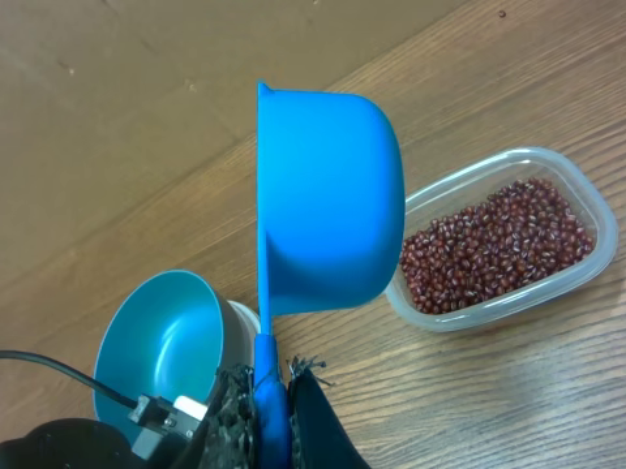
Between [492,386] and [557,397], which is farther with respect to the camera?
[492,386]

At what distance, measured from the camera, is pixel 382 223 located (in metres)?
0.113

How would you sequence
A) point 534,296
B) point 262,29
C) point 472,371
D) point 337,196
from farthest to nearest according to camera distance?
point 262,29, point 472,371, point 534,296, point 337,196

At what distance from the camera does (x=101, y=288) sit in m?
0.641

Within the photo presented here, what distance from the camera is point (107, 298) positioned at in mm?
622

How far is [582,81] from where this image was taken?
41.7cm

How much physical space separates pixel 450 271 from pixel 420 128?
0.674 ft

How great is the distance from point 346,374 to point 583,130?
309 mm

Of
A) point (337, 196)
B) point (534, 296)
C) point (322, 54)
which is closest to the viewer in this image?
point (337, 196)

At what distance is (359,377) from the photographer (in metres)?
0.393

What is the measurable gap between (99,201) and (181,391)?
0.384 m

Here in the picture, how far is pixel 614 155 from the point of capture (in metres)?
0.374

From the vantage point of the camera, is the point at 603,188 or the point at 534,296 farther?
the point at 603,188

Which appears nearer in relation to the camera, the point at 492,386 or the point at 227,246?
the point at 492,386

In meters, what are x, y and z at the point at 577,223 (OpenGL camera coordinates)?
(0.191, 0.008, -0.320)

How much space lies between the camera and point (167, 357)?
0.459 meters

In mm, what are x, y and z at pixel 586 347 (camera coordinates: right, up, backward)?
(201, -83, -325)

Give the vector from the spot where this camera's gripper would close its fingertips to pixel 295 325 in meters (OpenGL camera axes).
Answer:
(-0.012, -0.061, -0.354)

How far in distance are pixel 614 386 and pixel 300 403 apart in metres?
0.325

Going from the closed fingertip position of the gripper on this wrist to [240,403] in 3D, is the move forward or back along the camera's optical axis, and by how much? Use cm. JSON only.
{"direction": "back", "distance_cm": 2.4}

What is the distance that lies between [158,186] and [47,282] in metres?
0.287

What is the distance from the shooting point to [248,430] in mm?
63

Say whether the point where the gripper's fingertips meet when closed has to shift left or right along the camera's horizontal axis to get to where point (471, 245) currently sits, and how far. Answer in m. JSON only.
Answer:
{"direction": "right", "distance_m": 0.133}

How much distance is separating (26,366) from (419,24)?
0.772 meters

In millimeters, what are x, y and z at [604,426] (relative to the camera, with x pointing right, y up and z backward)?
(197, -131, -301)

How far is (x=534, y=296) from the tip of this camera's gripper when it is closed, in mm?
251

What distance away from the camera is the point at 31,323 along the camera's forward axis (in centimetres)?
69.6
